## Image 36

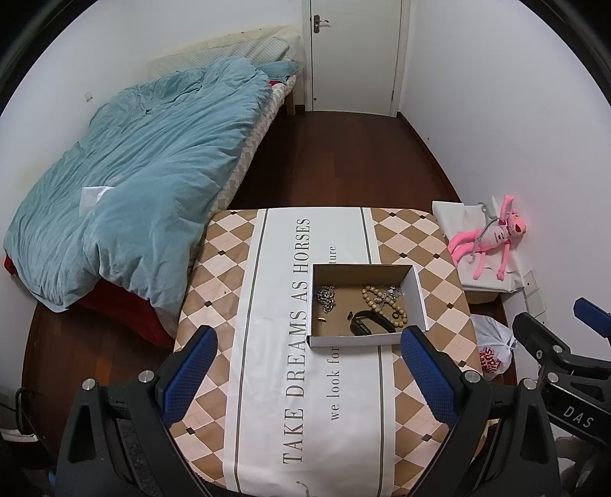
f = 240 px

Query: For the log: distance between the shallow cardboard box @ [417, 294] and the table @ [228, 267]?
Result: 14.1 inches
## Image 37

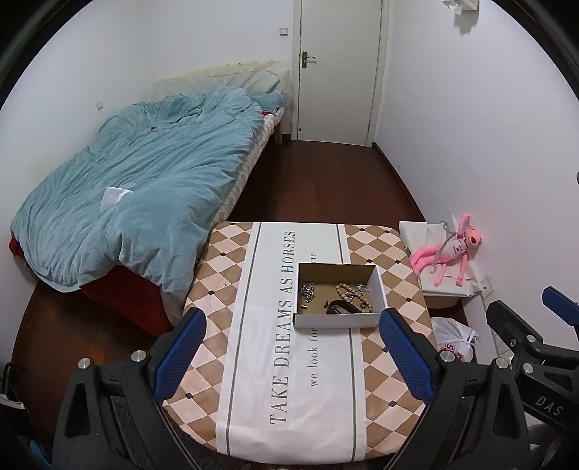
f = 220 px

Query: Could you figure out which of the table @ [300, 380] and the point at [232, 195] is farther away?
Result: the point at [232, 195]
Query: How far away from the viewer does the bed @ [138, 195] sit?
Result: 18.0 inches
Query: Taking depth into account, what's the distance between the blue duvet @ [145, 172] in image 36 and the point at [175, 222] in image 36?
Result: 6.4 inches
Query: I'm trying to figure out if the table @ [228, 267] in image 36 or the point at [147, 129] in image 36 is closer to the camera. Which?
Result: the table @ [228, 267] in image 36
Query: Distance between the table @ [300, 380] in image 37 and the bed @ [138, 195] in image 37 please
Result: 22.2 inches
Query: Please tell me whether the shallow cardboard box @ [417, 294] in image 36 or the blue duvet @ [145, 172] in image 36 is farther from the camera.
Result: the blue duvet
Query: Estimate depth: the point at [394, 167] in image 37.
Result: 69.6 inches
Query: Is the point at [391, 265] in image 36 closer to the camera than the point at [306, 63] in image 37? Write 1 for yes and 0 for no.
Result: 1
